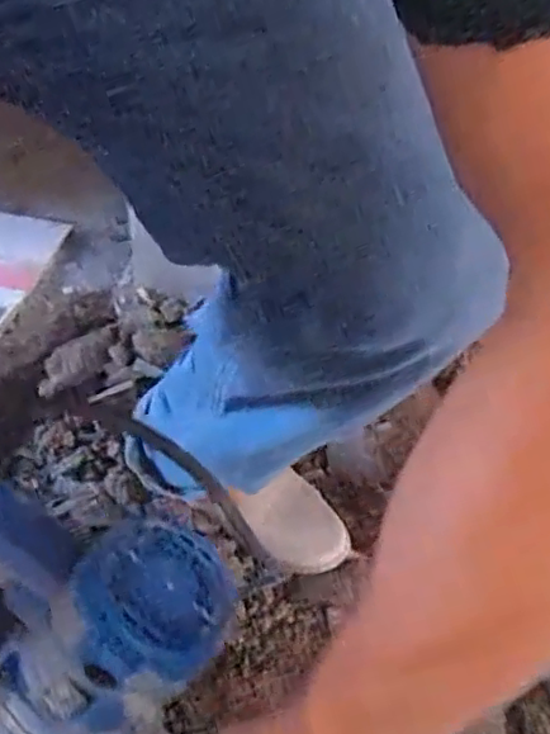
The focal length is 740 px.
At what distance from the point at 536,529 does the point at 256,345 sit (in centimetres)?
24.4

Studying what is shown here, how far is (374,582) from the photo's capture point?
25.9 centimetres

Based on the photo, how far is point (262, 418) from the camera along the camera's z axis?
0.521m

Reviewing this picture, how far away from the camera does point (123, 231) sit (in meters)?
1.121

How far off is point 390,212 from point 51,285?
682 mm

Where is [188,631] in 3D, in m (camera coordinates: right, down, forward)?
(-0.039, 0.121, 0.322)

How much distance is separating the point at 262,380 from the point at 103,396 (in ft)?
1.182

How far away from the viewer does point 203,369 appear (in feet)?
1.722

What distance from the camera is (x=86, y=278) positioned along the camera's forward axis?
0.958 meters

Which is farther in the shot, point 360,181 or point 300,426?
point 300,426

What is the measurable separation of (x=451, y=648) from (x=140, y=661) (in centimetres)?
14.0

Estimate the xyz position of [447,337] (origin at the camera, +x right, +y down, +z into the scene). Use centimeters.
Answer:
(7.7, -1.1, 35.4)

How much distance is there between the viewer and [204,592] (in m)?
0.340

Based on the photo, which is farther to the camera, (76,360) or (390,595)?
(76,360)

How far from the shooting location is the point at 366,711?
256 mm

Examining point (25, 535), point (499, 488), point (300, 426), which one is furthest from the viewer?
point (300, 426)

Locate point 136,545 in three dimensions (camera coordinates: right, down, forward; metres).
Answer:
(-0.066, 0.085, 0.337)

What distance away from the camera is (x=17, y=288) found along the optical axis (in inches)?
36.47

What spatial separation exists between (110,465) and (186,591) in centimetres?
39.7

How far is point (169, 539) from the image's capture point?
1.151 ft

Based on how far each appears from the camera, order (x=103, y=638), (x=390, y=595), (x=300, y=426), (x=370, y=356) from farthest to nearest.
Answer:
1. (x=300, y=426)
2. (x=370, y=356)
3. (x=103, y=638)
4. (x=390, y=595)

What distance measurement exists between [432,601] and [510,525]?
3.9cm
